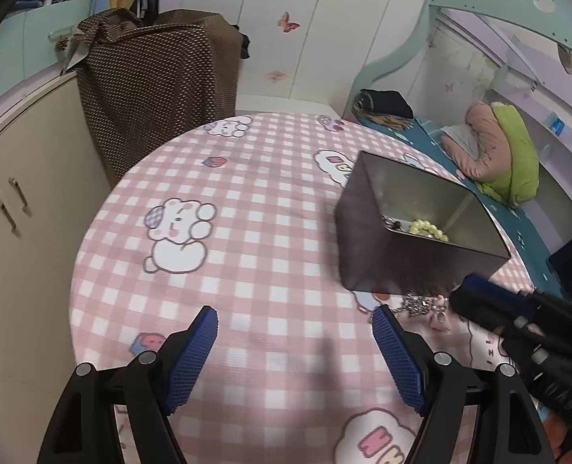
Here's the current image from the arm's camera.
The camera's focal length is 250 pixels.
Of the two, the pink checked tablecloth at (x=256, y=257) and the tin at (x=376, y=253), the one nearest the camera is the tin.
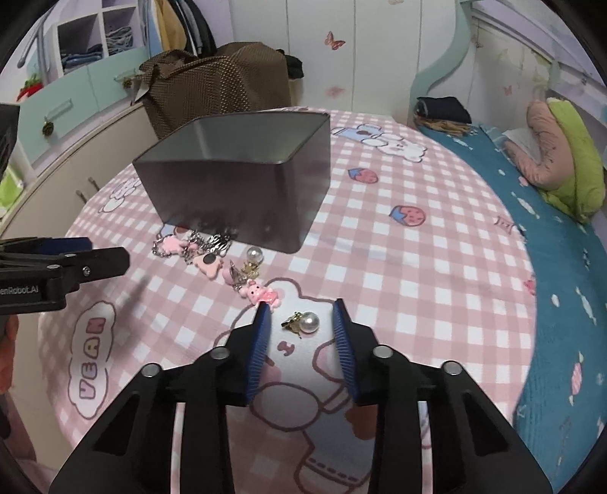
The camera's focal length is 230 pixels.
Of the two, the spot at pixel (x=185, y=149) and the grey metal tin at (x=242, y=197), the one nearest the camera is the grey metal tin at (x=242, y=197).
